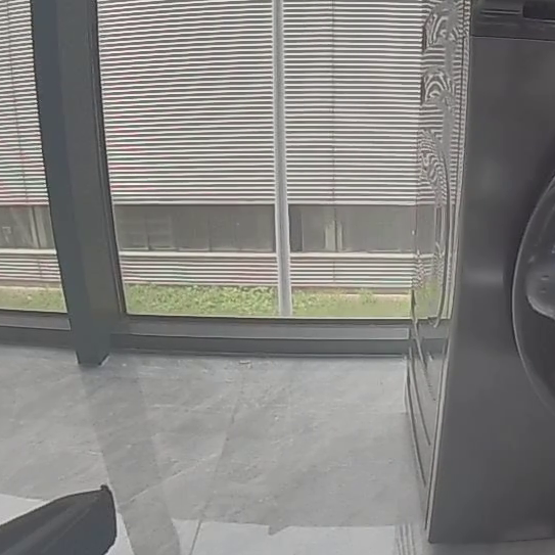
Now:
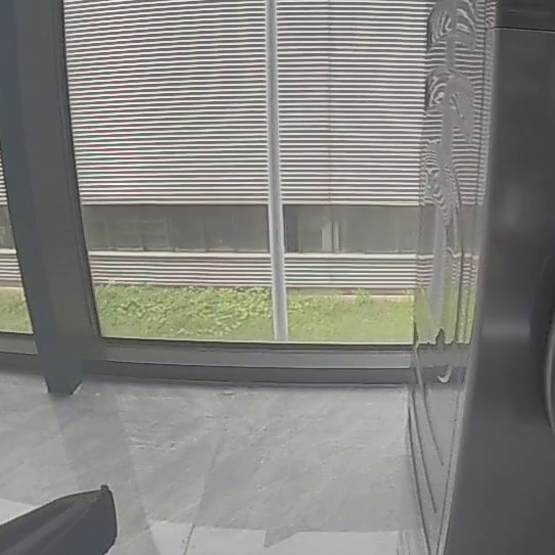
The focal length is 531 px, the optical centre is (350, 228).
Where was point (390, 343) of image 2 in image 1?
[391, 318]
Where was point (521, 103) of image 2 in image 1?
[490, 94]
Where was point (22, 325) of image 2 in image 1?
[53, 305]
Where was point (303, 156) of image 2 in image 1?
[312, 146]
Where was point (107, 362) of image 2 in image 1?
[133, 335]
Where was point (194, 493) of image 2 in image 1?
[215, 445]
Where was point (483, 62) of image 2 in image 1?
[461, 63]
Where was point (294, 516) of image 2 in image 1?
[306, 464]
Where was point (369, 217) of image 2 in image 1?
[372, 201]
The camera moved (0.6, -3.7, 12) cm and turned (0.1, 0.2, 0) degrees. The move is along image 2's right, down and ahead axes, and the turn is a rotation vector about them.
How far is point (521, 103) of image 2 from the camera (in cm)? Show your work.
In image 1: (490, 94)
Lens distortion: too large to triangulate
Depth by eye ≈ 38.8 cm
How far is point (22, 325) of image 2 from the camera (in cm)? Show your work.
In image 1: (53, 305)
Lens distortion: too large to triangulate
Depth by eye ≈ 117.3 cm
